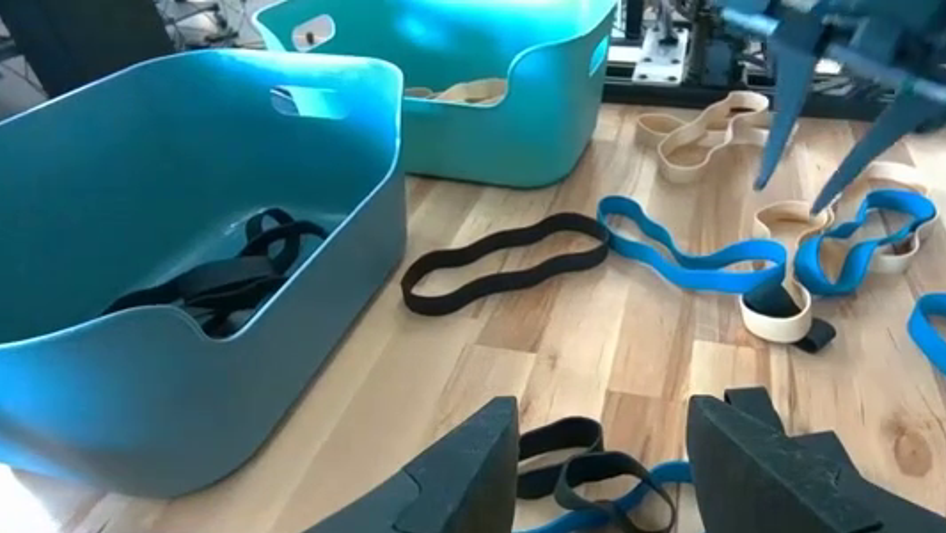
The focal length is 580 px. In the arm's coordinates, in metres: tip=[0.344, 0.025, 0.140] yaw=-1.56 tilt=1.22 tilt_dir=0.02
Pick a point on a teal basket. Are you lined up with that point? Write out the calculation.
Teal basket: at (137, 405)
Where the gripper would land if lowered straight down: below the picture
Error right in the picture ≈ -0.170 m
Error up in the picture ≈ 0.073 m
Picture right, in the arm's axes = (cos(yaw), sin(yaw)) = (cos(-1.56), sin(-1.56)) = (0.011, -1.000)
Picture up, in the arm's axes = (-sin(yaw), cos(yaw)) = (1.000, 0.011)
Move = error right × picture right + error up × picture up = -0.170 × (0.011, -1.000) + 0.073 × (1.000, 0.011) = (0.071, 0.171) m
New position = tip + move = (0.344, 0.025) + (0.071, 0.171) = (0.415, 0.196) m
Length of the move = √(0.071² + 0.171²) = 0.185 m
Lined up (within 0.02 m)? 0.185 ≥ 0.02, so no
